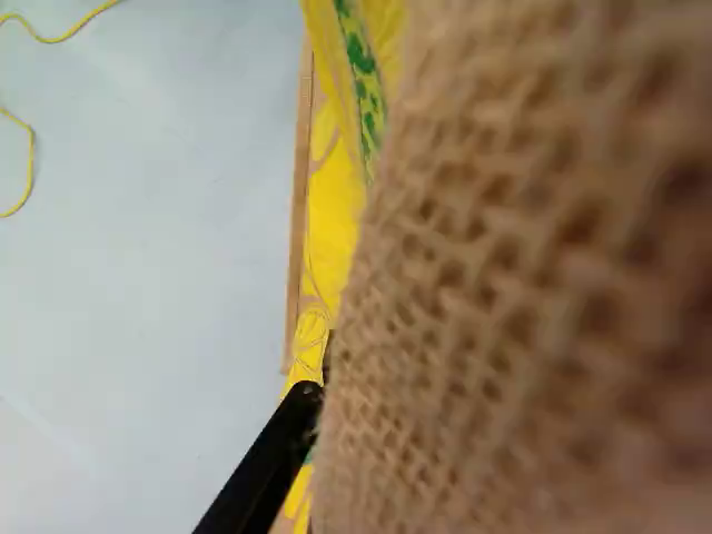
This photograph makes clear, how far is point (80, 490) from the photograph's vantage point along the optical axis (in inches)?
36.27

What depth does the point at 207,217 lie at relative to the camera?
0.874 metres

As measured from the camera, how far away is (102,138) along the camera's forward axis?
0.879 m

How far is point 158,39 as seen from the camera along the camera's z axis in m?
0.862

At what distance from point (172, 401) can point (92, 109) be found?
1.039 metres

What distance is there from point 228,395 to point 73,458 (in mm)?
657

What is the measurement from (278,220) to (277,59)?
0.520m

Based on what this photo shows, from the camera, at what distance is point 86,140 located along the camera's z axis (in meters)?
0.882

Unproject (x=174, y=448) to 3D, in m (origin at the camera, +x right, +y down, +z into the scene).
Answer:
(-0.661, 0.591, 0.901)

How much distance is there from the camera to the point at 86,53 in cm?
87.4

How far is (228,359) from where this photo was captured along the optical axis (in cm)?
88.7

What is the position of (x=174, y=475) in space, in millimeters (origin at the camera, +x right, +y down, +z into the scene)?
(-667, 689, 904)

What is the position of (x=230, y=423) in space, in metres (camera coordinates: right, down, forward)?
(-0.456, 0.493, 0.894)

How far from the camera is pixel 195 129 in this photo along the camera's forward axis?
867 mm

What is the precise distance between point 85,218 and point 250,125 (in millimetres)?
658

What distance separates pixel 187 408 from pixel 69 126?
1.064 meters

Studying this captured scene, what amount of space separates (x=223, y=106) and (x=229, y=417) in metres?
1.036

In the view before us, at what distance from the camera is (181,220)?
877 millimetres
